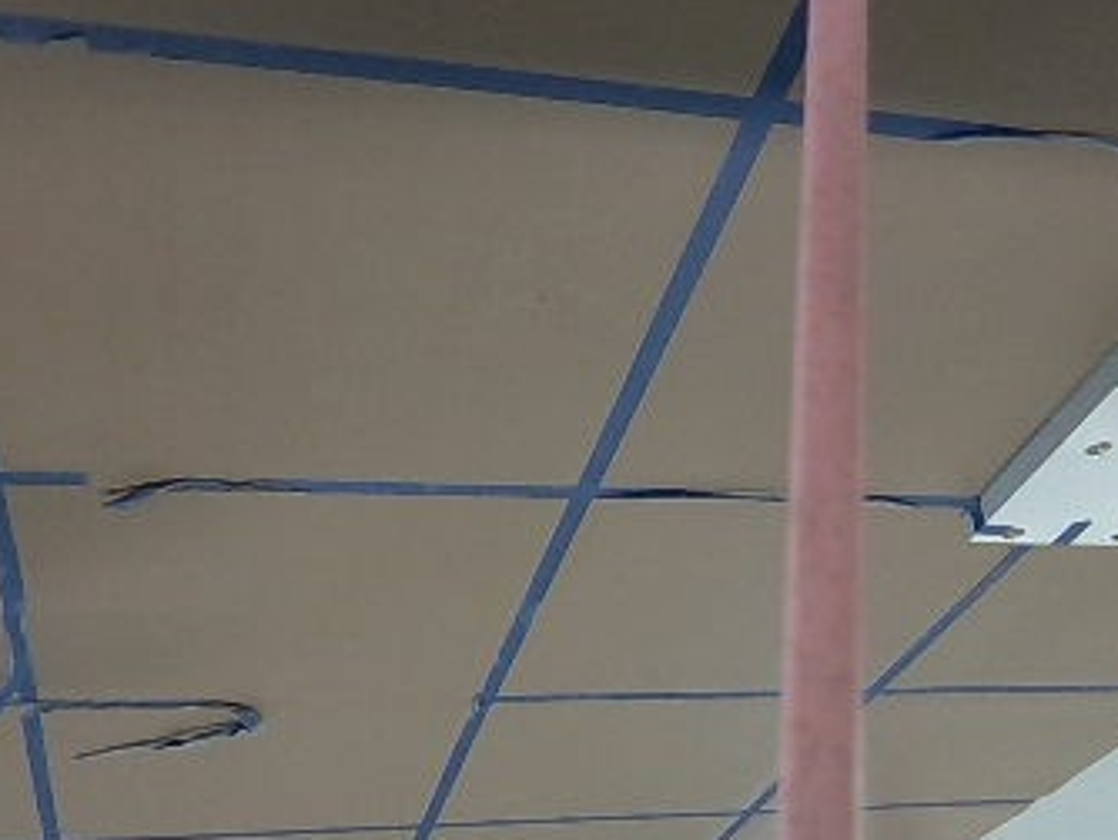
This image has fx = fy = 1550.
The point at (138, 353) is 0 millimeters above the table.
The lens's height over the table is 318 millimeters.
